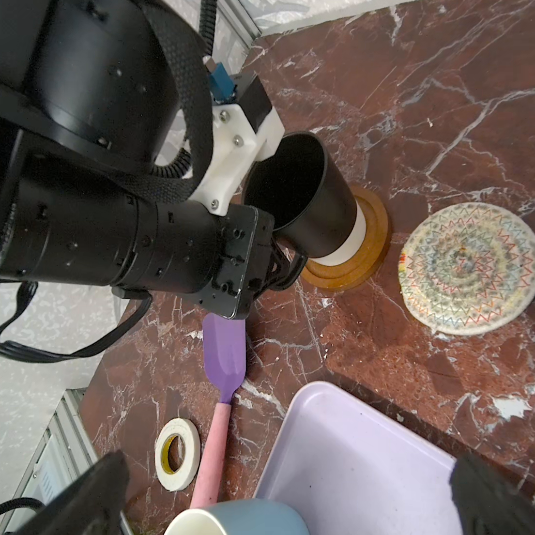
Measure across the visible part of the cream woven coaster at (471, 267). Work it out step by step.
Actual size ≈ 10.7 cm
Opposite edges: (470, 202), (470, 335)
Size in the image = 335 − 202 = 133 px
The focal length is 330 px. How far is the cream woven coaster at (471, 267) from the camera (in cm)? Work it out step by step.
Depth = focal length × actual size / size in the image = 330 × 10.7 / 133 = 26.5 cm
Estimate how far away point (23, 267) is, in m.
0.132
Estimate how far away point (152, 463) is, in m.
0.425
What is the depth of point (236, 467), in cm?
34.8
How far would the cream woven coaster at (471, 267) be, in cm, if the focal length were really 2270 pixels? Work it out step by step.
Depth = focal length × actual size / size in the image = 2270 × 10.7 / 133 = 182.6 cm
